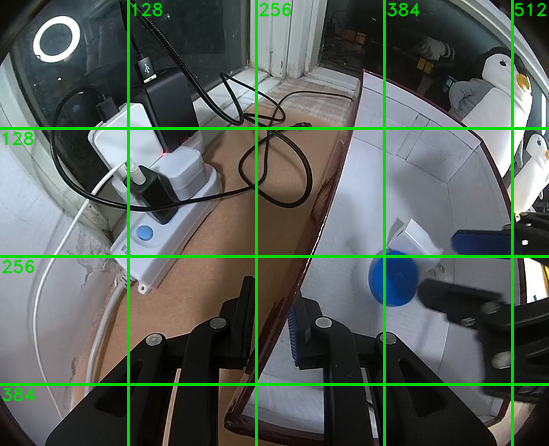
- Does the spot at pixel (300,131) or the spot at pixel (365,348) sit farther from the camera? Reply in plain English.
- I think the spot at pixel (300,131).
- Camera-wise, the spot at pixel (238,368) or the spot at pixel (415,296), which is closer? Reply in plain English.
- The spot at pixel (238,368) is the nearer one.
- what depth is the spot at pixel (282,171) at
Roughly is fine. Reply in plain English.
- It's about 9 inches away.
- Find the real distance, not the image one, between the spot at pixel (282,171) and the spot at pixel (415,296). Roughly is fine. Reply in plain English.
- ~8 inches
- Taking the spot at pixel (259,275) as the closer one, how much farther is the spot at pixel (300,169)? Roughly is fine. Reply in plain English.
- Roughly 2 inches.
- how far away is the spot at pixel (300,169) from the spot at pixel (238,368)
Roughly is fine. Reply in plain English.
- About 8 inches, straight-line.
